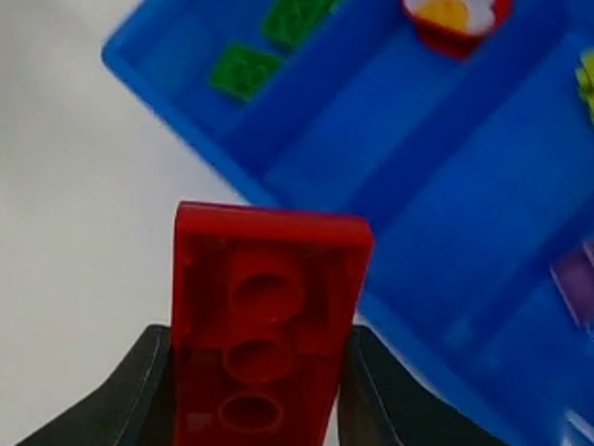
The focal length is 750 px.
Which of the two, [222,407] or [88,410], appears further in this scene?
[222,407]

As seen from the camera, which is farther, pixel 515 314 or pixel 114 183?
pixel 114 183

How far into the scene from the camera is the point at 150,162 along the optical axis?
1.614 feet

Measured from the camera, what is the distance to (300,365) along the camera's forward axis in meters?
0.137

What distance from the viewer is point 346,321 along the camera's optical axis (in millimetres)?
132

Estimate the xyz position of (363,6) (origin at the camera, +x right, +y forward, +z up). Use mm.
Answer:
(37, 418, 120)

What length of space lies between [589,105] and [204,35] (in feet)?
0.748

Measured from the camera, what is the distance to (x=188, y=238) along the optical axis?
0.394 feet

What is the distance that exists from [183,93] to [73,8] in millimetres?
156

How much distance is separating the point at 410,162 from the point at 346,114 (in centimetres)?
7.3

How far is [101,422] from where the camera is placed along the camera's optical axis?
9.3 centimetres

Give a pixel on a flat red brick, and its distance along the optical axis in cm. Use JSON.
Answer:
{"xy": [260, 353], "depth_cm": 13.5}

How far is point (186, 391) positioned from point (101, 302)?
34.8 cm

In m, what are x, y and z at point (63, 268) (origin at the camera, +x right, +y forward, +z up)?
(-0.155, 0.490, -0.030)

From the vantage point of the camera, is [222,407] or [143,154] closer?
[222,407]

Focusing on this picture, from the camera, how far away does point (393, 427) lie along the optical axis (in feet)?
0.300

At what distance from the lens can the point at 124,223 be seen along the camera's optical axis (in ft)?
1.588

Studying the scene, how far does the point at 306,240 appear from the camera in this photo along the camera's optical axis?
0.398ft
